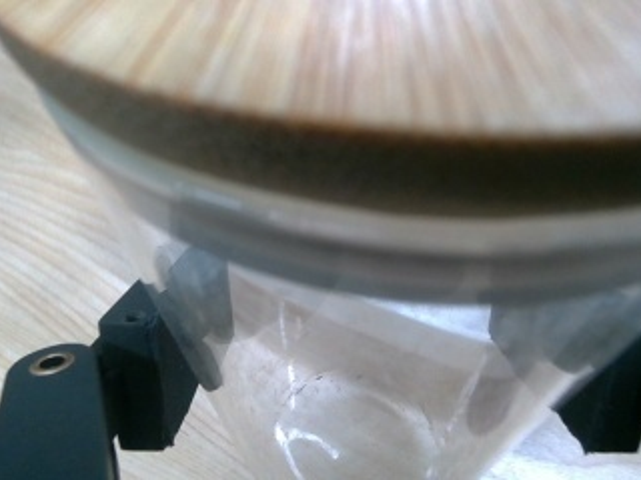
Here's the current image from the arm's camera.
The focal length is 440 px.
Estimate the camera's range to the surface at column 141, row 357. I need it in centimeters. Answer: approximately 7 cm
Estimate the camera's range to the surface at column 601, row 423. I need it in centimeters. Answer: approximately 8 cm
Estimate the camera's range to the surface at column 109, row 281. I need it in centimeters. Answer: approximately 24 cm
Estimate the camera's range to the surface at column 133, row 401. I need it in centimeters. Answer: approximately 7 cm
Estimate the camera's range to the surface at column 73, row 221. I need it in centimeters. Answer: approximately 27 cm
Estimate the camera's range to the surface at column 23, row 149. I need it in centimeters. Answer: approximately 31 cm
